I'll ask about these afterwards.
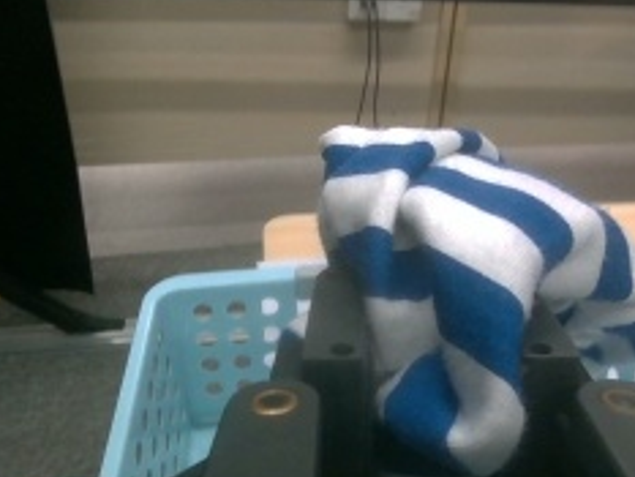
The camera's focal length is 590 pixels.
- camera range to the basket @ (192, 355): 28 cm
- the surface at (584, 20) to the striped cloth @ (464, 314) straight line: 161 cm
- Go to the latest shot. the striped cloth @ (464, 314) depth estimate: 8 cm
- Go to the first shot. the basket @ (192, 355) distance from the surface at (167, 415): 4 cm
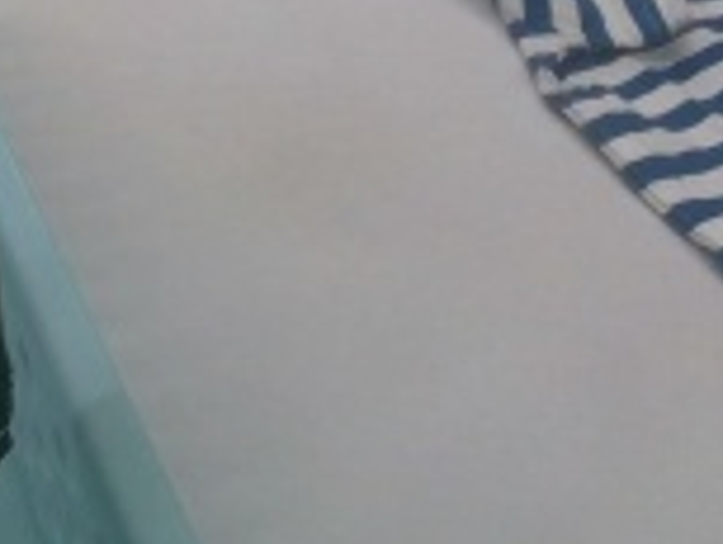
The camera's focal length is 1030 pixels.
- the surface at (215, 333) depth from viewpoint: 23 cm
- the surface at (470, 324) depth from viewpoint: 24 cm
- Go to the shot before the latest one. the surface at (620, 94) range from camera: 156 cm
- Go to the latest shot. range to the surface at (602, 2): 33 cm
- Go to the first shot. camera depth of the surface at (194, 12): 131 cm
